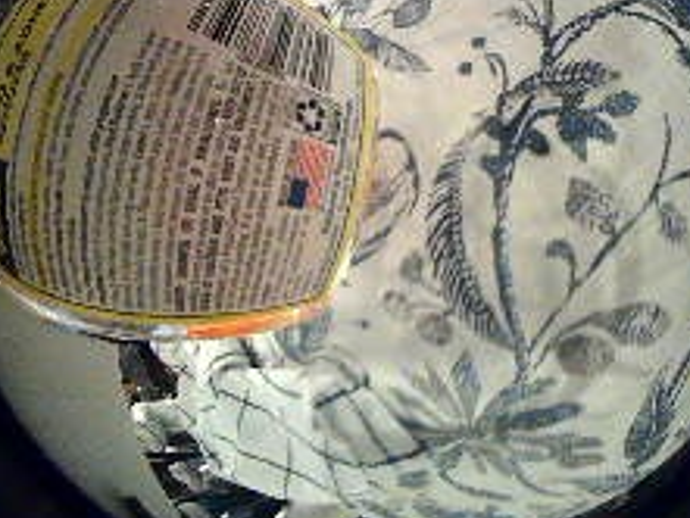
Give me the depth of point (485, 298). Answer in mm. Roughly 83 millimeters from the viewpoint.
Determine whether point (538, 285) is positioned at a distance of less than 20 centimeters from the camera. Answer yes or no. Yes
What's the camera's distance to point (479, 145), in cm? Maybe 6.9 centimeters.
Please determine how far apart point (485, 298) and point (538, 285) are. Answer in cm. Just about 2.0 centimeters.
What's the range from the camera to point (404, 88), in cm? Maybe 8.1 centimeters.
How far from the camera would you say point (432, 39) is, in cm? It's 6.5 centimeters away.
